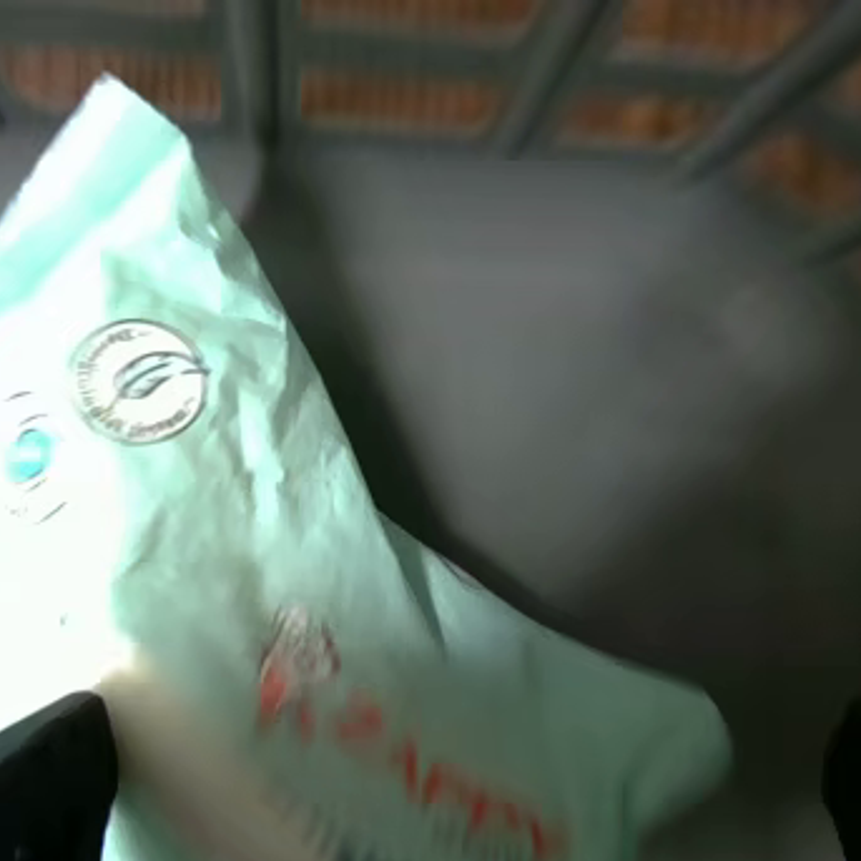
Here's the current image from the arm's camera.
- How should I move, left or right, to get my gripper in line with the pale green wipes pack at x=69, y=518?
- Pretty sure it's left.
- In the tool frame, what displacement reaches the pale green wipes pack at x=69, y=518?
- It's 1.8 inches to the left, 0.9 inches up and 0.5 inches forward in the gripper's frame.
